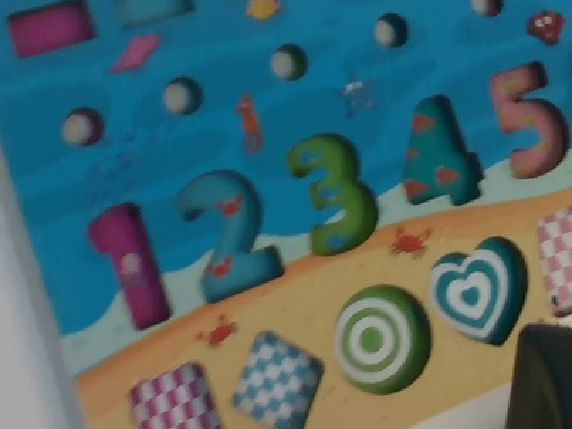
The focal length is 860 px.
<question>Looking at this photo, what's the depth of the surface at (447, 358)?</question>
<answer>~295 mm</answer>
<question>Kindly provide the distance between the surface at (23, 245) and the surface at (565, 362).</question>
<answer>~204 mm</answer>
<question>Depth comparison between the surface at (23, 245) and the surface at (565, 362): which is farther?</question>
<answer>The surface at (23, 245)</answer>
